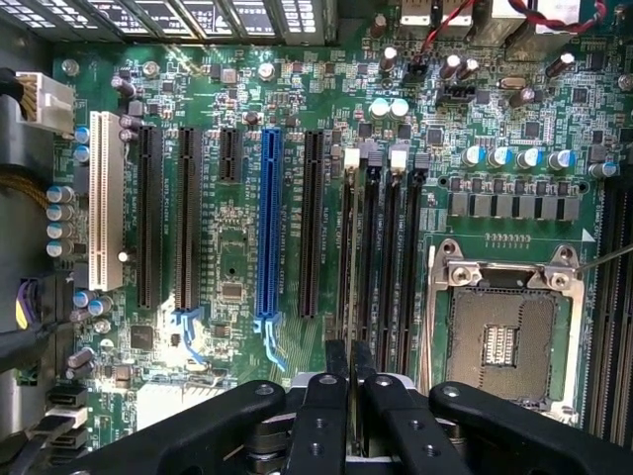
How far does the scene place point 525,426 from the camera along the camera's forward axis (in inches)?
3.39

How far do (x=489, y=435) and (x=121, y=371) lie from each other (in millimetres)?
182

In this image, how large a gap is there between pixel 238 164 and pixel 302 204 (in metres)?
0.04

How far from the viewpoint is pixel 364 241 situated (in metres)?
0.19

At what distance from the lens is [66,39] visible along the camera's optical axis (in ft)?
0.62

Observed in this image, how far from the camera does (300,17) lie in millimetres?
161

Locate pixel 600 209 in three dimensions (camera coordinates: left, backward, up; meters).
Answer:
(-0.137, -0.184, 0.016)

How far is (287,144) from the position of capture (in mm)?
191

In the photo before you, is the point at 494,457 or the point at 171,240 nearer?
the point at 494,457

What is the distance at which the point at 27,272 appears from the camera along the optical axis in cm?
19.1

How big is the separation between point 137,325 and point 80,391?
0.05 metres

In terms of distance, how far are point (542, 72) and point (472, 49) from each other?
0.04 meters

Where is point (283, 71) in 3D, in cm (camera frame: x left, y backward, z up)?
(1.6, -18.8, 8.3)

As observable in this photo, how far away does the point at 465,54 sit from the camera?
18.2 centimetres

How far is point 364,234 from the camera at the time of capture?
0.19 meters

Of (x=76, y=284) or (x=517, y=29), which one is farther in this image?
(x=76, y=284)

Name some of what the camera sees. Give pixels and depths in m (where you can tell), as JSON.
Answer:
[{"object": "ram", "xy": [352, 248]}, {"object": "open processor socket", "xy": [503, 326], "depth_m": 0.189}, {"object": "motherboard", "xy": [232, 252], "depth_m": 0.196}]
